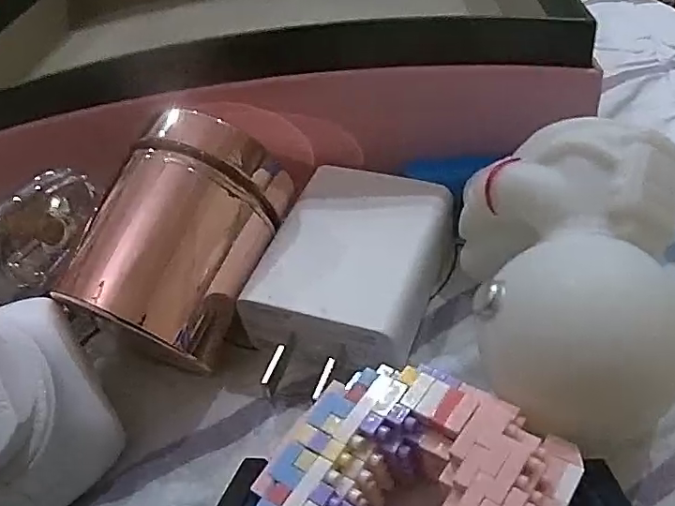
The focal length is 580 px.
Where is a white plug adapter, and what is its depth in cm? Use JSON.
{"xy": [344, 283], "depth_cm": 12.9}
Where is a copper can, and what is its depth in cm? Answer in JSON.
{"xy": [198, 199], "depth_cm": 12.4}
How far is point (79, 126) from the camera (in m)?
0.145
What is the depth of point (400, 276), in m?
0.131
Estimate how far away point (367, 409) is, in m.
0.104
